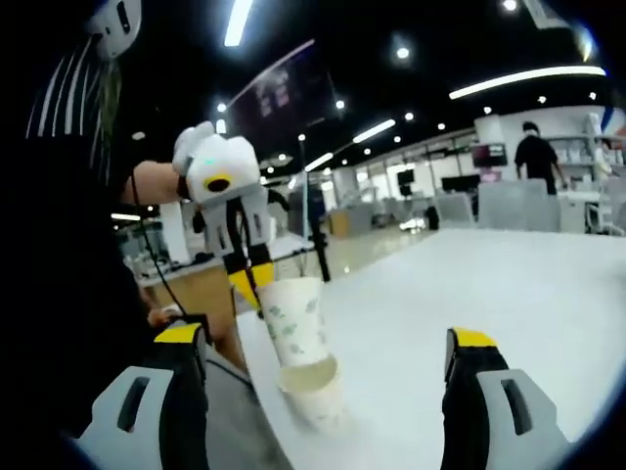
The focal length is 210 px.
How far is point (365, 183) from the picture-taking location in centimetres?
539.0

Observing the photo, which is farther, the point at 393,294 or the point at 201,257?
the point at 201,257

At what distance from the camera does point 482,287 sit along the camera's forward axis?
0.414m

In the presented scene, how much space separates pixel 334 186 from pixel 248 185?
17.645 feet

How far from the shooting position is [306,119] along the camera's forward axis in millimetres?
601

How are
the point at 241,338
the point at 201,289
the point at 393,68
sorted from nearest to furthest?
the point at 241,338 → the point at 201,289 → the point at 393,68

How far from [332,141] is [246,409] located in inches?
221.63

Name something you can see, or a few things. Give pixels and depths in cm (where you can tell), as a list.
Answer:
- white leaf-printed paper cup [293,331]
- white bench [469,284]: 45.4 cm

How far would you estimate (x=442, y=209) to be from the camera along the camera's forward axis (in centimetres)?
196.8

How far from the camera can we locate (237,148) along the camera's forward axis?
177 mm

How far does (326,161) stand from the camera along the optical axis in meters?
5.322

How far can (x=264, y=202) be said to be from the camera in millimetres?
220

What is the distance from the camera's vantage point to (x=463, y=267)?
0.564 meters

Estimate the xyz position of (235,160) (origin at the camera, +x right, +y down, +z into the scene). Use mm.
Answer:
(-80, -71, 168)

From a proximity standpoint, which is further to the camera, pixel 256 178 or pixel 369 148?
pixel 369 148

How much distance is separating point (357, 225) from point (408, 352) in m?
5.044

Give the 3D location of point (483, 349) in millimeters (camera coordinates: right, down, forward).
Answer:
(71, 49, 61)

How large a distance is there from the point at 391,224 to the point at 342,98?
10.995ft
